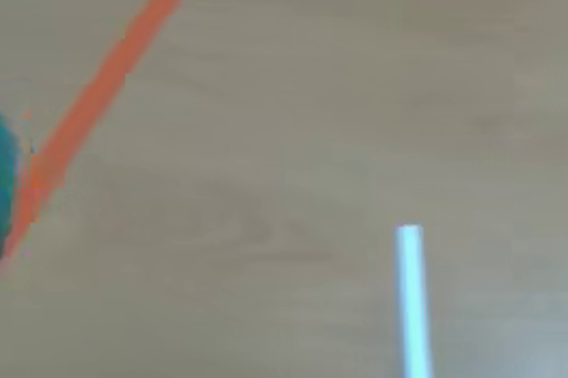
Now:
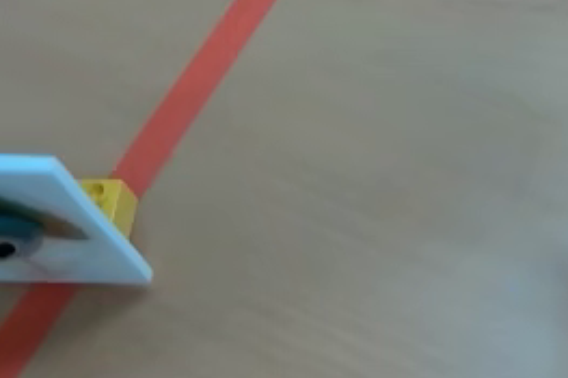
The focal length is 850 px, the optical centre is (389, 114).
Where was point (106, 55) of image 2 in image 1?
out of view
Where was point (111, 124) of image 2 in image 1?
out of view
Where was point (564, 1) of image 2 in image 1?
[300, 247]
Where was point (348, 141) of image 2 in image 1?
out of view
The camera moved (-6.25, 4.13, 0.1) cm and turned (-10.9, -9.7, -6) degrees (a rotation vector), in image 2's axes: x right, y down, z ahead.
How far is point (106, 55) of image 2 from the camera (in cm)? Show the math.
Same point in image 1: out of view, so can't triangulate
Estimated depth ≈ 42.6 cm
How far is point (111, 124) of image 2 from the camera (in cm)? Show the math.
Same point in image 1: out of view, so can't triangulate
Estimated depth ≈ 40.3 cm
